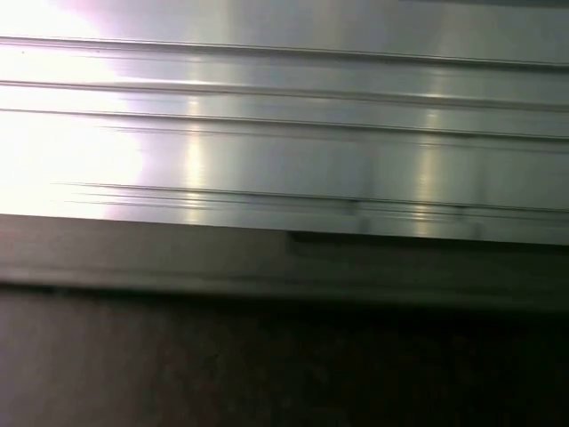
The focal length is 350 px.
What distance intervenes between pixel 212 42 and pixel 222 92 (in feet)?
0.088

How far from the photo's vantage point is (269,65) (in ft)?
0.606

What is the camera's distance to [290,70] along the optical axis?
0.184 meters

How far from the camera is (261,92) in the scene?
0.610 feet

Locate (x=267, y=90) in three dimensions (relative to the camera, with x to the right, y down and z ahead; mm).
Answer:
(-8, -68, 186)

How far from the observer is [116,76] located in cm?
18.9

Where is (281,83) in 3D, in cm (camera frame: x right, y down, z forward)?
(-0.1, -7.1, 18.5)

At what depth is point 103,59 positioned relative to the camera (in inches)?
7.41

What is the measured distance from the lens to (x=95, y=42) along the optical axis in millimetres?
188

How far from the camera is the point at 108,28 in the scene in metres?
0.187

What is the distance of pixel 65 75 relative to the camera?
0.189 m

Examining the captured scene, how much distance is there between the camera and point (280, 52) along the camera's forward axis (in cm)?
18.4

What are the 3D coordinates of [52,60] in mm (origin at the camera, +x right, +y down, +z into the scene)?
(-125, -86, 189)
